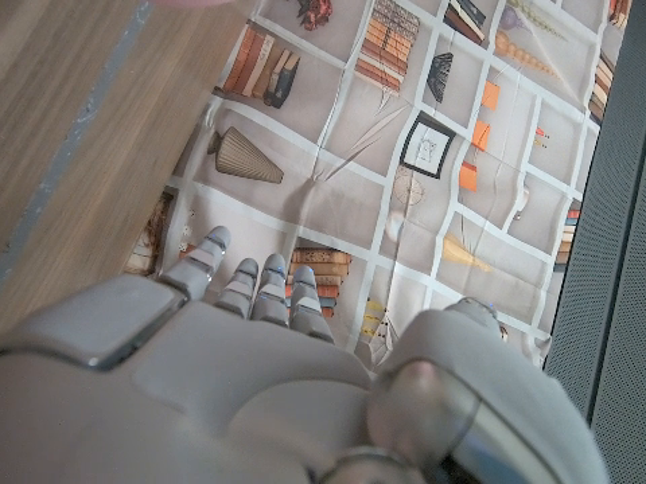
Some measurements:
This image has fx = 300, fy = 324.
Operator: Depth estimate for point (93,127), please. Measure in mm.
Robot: 233 mm
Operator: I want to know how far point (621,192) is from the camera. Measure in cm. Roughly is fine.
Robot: 136 cm
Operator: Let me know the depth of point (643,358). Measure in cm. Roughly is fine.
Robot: 108 cm
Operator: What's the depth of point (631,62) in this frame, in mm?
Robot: 1576 mm
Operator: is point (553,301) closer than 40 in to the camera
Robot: Yes
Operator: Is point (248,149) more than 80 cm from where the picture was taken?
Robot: No
